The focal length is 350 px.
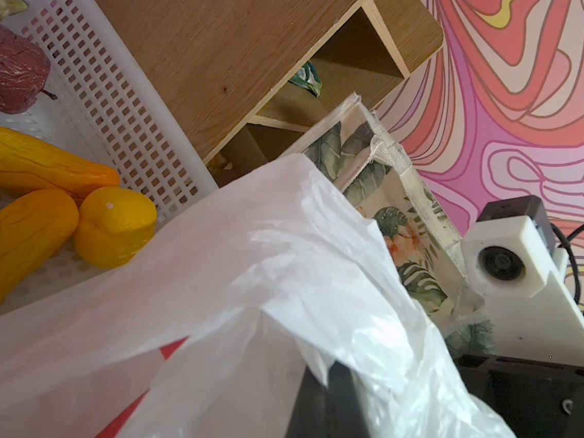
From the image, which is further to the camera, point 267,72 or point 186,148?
point 186,148

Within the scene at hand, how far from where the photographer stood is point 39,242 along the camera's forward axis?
271mm

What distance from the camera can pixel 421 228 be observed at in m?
0.335

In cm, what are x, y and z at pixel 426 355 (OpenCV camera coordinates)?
(4.2, 3.8, 10.6)

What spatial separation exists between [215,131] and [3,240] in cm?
18.2

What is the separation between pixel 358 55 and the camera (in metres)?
0.579

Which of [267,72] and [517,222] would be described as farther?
[267,72]

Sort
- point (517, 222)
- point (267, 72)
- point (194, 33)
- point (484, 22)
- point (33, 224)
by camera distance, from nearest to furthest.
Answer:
1. point (517, 222)
2. point (33, 224)
3. point (267, 72)
4. point (194, 33)
5. point (484, 22)

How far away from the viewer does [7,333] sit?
178 millimetres

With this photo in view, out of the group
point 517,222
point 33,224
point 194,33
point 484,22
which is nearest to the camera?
point 517,222

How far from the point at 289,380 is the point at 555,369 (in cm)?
15.6

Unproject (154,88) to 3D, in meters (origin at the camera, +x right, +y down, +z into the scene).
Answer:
(-0.142, -0.129, 0.367)

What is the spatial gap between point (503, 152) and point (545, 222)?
51.6cm

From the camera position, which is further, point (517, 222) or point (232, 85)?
point (232, 85)

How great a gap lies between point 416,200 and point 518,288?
18.1cm

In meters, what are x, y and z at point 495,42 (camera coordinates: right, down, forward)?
(0.376, -0.305, 0.576)

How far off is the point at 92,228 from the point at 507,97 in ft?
2.156

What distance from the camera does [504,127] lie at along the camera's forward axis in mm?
588

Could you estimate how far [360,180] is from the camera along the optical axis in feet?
1.167

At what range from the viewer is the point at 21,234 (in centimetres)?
25.9

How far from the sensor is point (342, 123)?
1.189ft

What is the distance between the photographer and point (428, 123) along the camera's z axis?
0.648 meters

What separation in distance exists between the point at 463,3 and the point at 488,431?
0.708m
